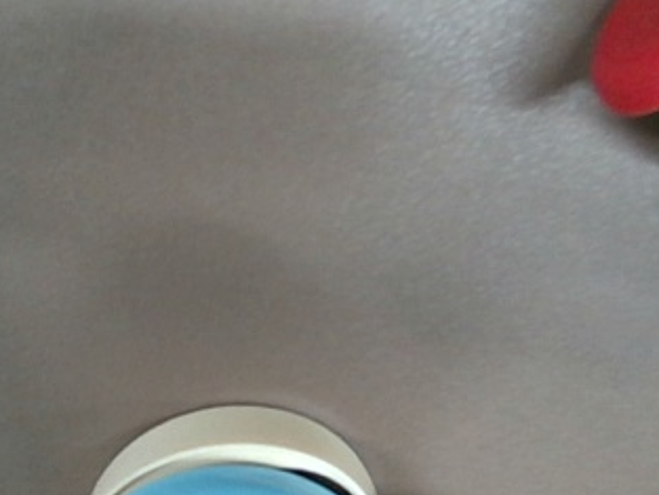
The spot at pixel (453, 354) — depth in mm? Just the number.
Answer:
143
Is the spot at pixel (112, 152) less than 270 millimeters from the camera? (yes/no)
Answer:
Yes
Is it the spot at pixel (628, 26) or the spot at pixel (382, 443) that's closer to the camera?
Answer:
spot at pixel (628, 26)
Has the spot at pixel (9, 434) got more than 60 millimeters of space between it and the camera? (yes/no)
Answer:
Yes
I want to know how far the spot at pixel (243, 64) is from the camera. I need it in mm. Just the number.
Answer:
131
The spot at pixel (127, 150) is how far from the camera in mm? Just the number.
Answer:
133
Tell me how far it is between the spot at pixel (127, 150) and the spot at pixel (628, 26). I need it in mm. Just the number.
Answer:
78
